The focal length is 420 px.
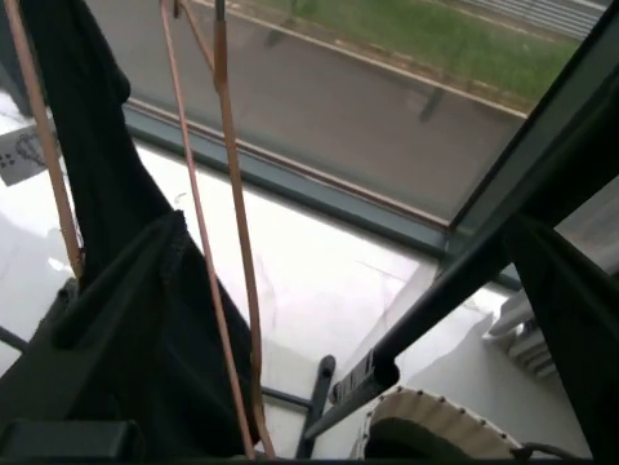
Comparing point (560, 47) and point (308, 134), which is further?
point (308, 134)

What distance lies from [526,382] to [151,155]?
1.34 m

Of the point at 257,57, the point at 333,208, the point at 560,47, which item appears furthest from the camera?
the point at 333,208

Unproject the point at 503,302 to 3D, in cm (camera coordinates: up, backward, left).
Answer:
(-21.7, -128.1, -60.0)

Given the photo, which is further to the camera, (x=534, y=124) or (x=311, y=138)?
(x=311, y=138)

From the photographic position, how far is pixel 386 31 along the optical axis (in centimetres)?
90.2

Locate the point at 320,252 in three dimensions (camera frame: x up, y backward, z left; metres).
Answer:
(-0.060, -1.276, -0.034)

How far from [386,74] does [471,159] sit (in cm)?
33.8

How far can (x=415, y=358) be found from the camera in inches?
46.12

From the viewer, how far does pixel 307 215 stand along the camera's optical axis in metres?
1.33

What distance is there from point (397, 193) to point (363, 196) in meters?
0.11

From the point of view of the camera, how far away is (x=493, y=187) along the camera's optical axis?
3.571ft

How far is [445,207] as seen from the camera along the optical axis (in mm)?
1309

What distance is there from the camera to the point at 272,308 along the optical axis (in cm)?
117.7

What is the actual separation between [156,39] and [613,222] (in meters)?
1.21

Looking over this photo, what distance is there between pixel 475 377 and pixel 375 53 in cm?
90.0

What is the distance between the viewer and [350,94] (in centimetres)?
106.9

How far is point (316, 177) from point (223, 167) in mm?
298

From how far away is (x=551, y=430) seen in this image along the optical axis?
3.662 ft

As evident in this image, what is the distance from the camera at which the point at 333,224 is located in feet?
4.36

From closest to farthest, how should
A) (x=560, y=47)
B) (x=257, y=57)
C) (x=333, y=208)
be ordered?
(x=560, y=47)
(x=257, y=57)
(x=333, y=208)

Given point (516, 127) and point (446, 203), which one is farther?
point (446, 203)

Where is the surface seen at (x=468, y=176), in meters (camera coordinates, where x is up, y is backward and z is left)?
(0.159, -1.178, -0.451)
